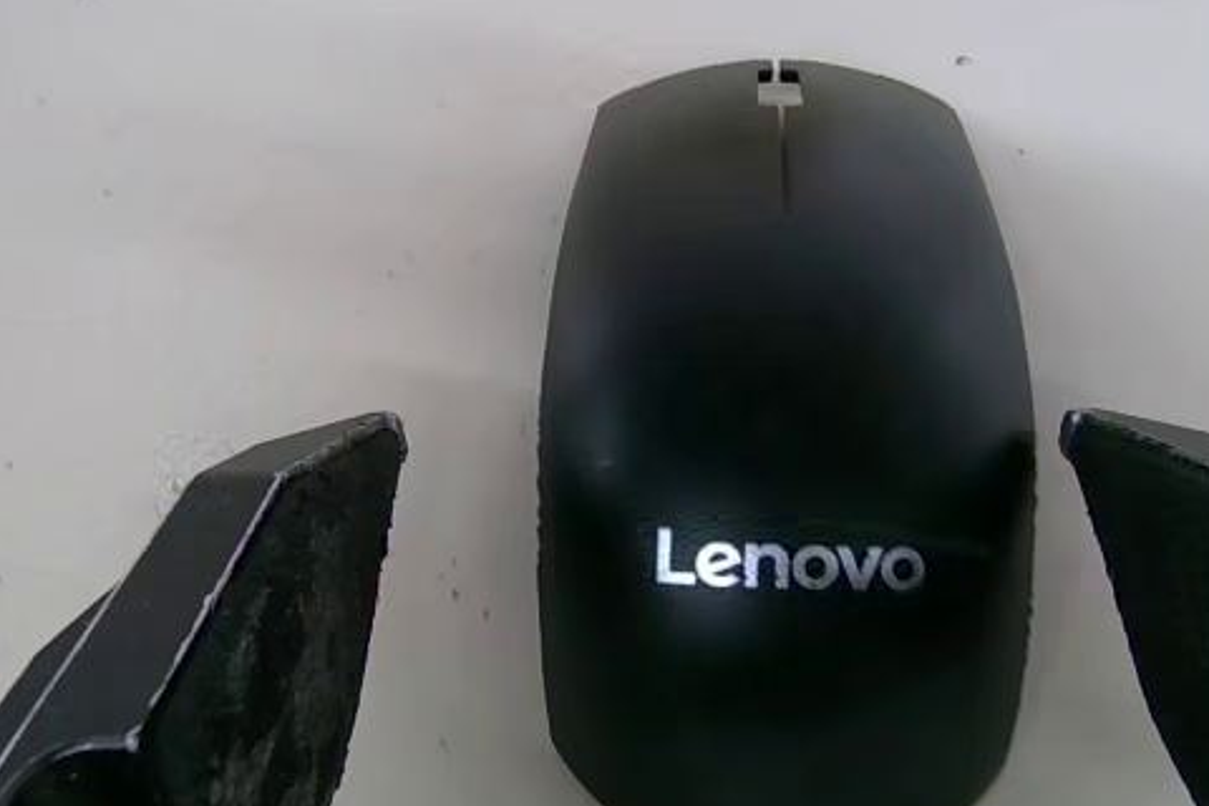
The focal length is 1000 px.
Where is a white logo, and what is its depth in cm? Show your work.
Position in the image: (724, 565)
Opposite edges: (655, 555), (923, 577)
Apparent size = sqrt((923 - 655)^2 + (577 - 555)^2) = 269 px
True size: about 2.6 cm
Distance = focal length * true size / apparent size = 1000 * 2.6 / 269 = 9.7 cm
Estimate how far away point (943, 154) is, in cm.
13.0
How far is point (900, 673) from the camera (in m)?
0.096
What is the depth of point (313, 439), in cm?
8.8
